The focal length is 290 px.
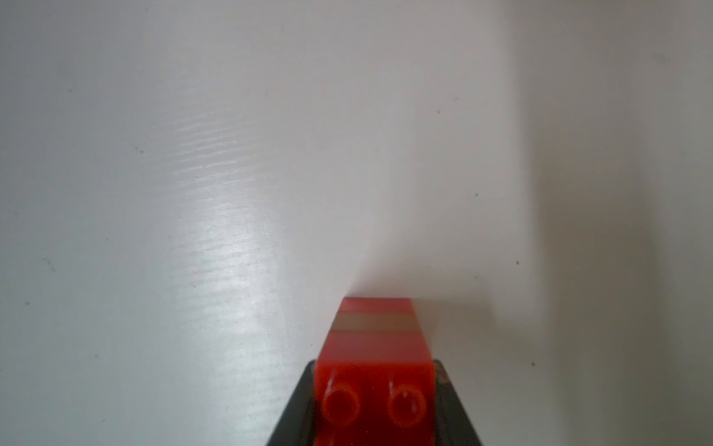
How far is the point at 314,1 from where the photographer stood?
0.407ft

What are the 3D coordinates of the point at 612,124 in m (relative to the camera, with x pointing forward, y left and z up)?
(0.121, -0.114, 0.041)

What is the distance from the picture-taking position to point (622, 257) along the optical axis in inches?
4.85

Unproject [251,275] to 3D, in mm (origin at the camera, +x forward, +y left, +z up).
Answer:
(131, 46, -21)

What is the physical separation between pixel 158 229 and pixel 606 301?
202 mm

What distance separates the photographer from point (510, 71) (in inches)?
4.78

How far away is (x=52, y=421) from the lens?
13.8 cm

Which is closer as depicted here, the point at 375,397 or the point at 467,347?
the point at 375,397

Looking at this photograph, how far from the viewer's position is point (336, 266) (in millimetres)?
129

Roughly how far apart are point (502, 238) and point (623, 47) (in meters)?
0.095

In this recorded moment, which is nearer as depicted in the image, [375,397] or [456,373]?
[375,397]

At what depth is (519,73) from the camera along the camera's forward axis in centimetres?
12.1

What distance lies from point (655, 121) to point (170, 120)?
21.3 centimetres

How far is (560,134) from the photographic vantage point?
0.400 feet

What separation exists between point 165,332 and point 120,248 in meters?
0.039

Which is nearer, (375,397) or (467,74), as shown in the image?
(375,397)

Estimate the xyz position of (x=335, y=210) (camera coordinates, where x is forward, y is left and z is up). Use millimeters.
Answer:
(128, 9, 5)

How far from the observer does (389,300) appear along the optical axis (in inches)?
4.86

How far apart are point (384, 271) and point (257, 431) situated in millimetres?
89

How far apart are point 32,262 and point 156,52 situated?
0.101m

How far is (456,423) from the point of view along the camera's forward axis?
0.198ft
